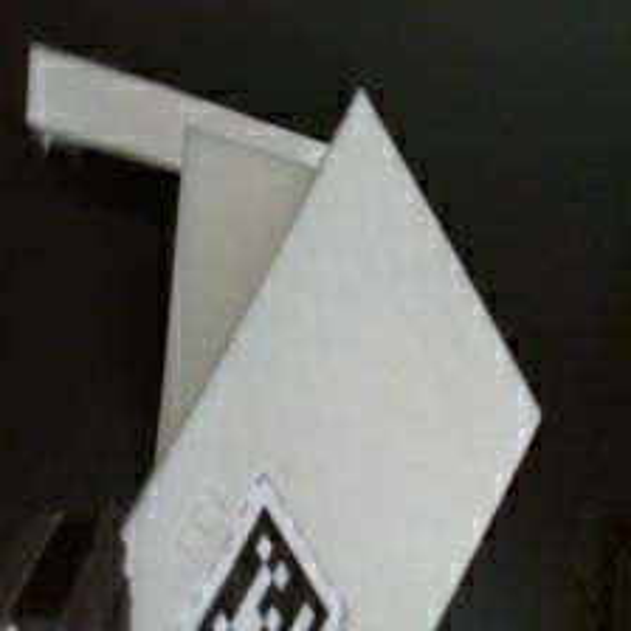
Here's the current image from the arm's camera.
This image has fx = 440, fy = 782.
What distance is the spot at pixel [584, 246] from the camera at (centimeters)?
29.7 centimeters

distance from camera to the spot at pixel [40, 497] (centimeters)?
23.6 centimeters

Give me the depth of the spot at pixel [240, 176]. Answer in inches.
4.8 inches

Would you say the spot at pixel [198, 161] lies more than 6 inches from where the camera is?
no

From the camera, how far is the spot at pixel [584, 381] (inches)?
11.9 inches

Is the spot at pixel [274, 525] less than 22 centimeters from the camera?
yes

